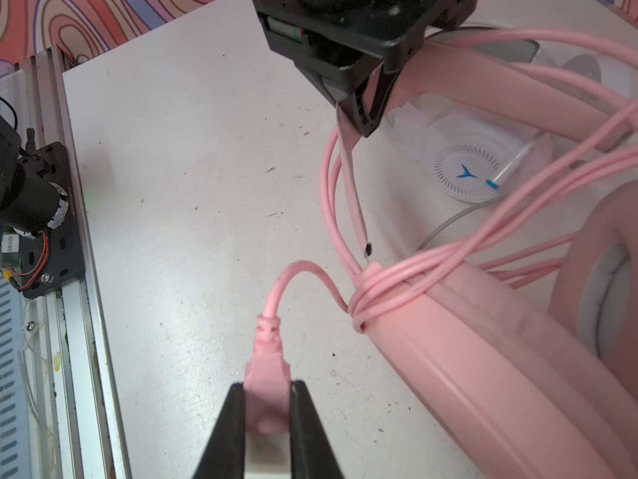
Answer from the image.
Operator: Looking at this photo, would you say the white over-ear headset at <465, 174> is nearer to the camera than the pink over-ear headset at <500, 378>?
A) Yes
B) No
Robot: B)
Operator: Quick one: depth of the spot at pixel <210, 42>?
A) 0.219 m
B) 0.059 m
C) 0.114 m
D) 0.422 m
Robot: D)
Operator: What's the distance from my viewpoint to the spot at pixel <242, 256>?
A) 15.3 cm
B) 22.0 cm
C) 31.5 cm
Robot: C)
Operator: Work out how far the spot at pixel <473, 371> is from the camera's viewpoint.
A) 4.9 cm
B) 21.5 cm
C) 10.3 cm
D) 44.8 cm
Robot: C)
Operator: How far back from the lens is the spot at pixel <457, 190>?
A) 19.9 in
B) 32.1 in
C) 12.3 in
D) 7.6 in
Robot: C)
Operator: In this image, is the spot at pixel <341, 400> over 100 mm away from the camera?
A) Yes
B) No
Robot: A)
